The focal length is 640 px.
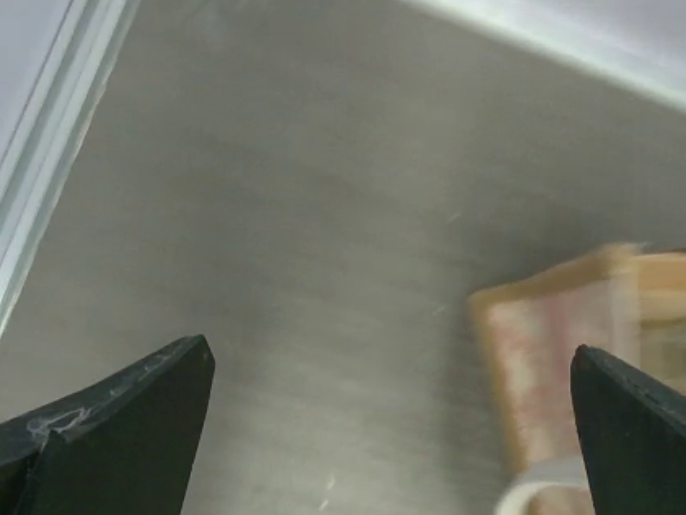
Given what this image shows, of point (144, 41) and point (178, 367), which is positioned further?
point (144, 41)

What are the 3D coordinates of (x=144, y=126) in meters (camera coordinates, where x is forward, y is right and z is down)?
(0.480, -0.143, -0.095)

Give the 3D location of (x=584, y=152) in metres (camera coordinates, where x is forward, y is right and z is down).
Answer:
(0.502, 0.194, -0.085)

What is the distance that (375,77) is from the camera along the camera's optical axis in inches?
19.65

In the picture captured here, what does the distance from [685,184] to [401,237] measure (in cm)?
24.3

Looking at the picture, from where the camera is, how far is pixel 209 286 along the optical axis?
465 mm

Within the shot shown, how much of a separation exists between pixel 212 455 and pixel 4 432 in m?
0.374

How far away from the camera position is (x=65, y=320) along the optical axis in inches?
17.92

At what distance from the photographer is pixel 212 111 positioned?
0.486 meters

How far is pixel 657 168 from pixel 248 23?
0.344 m

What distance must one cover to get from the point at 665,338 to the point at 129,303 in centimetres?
34.6

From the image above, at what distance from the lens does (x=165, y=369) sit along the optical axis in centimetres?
12.4

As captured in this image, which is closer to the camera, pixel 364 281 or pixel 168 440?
pixel 168 440

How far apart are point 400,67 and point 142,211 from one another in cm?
22.2

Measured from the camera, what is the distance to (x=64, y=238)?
464mm

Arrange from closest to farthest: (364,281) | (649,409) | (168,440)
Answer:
(649,409) → (168,440) → (364,281)

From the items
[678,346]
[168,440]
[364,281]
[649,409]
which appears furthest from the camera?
[364,281]

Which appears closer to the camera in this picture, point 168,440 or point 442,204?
point 168,440

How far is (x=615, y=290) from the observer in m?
0.246

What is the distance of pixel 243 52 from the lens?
495 mm

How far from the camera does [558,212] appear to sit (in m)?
0.493

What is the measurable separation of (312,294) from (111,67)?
0.222 metres

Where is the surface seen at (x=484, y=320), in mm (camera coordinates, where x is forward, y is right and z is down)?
(468, 106, 47)
